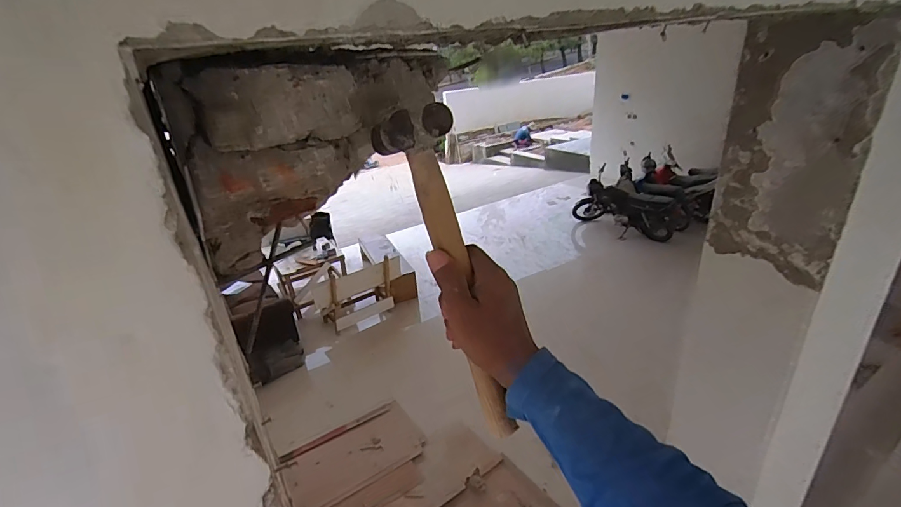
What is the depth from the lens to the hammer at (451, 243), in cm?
40.0
